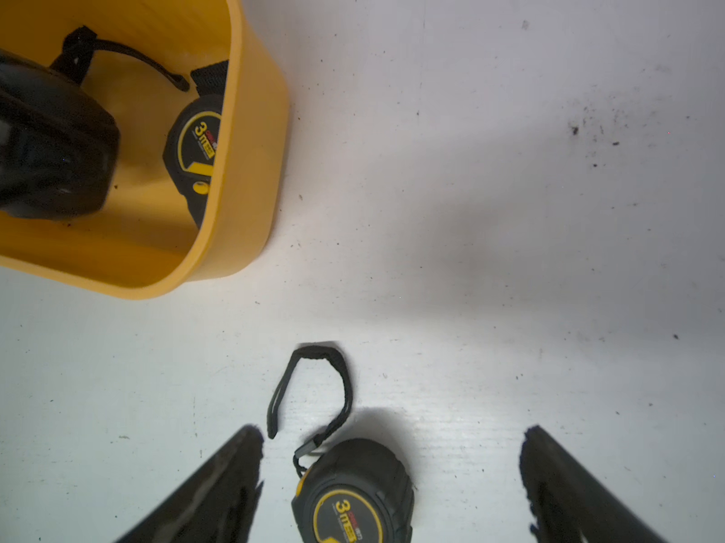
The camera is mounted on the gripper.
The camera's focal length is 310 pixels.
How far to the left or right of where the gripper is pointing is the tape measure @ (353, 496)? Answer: 17 millimeters to the left.
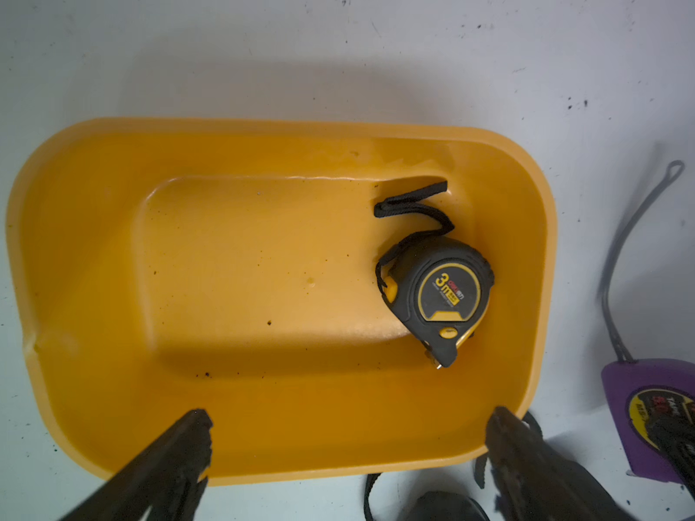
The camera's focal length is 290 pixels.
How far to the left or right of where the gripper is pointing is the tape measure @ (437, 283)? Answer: 52 millimeters to the right.
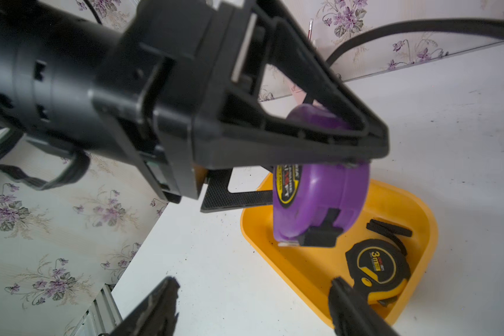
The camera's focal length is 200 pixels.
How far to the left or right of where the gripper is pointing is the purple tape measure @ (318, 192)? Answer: 30 millimeters to the right.
